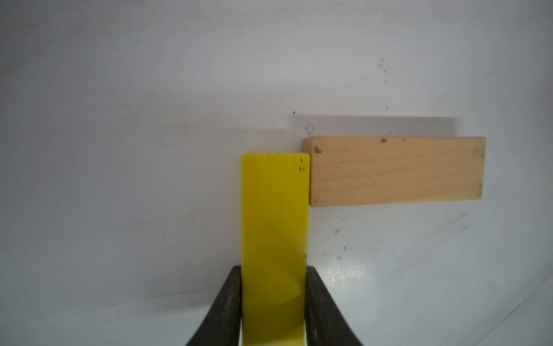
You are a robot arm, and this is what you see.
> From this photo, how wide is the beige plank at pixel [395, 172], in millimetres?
28 millimetres.
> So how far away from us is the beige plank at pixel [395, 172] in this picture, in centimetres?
8.8 centimetres.
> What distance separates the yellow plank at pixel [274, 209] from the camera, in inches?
3.1 inches.
